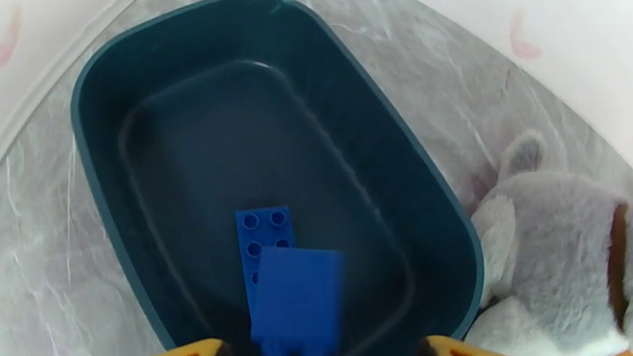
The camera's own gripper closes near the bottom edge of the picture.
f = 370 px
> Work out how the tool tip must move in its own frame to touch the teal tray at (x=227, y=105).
It's 2.8 in to the left, 0.5 in up and 7.4 in forward.
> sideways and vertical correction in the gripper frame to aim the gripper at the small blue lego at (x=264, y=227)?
The in-plane displacement from the gripper axis to the small blue lego at (x=264, y=227) amounts to 1.4 in to the left and 1.4 in down.
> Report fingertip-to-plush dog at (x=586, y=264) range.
About 5.6 in.
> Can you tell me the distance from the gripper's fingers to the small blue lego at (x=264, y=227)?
Distance is 4.8 in.
